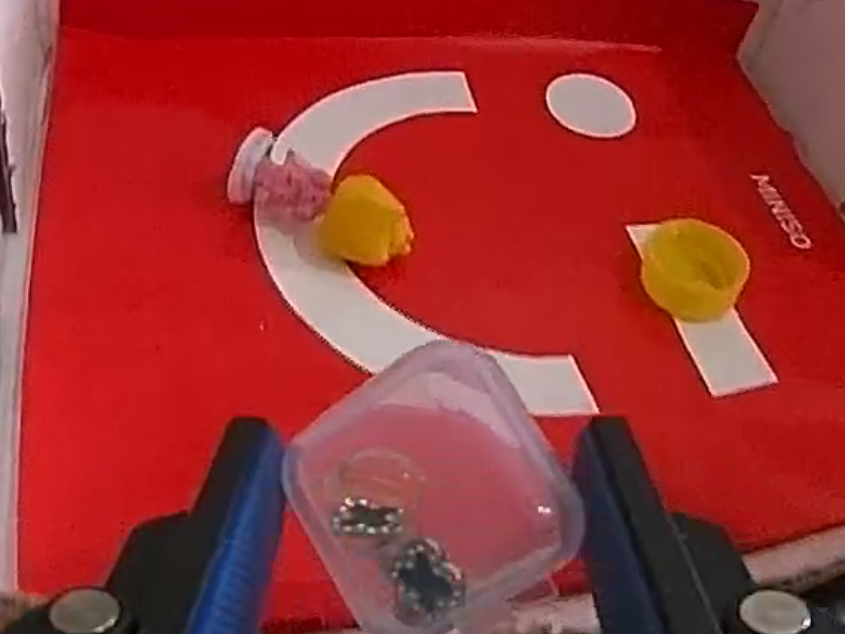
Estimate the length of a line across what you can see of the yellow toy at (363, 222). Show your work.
Actual size ≈ 2.5 cm
Edge pixels: (327, 204), (411, 246)
Size in pixels = √((411 - 327)² + (246 - 204)²) = 94 px
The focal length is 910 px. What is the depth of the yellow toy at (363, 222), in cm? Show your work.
Distance from the camera = focal length × actual size / size in pixels = 910 × 2.5 / 94 = 24.2 cm
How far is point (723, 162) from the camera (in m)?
0.303
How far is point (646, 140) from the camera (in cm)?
30.5
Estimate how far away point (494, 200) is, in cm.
26.9
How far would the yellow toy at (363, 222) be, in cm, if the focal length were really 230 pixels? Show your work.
Distance from the camera = focal length × actual size / size in pixels = 230 × 2.5 / 94 = 6.1 cm
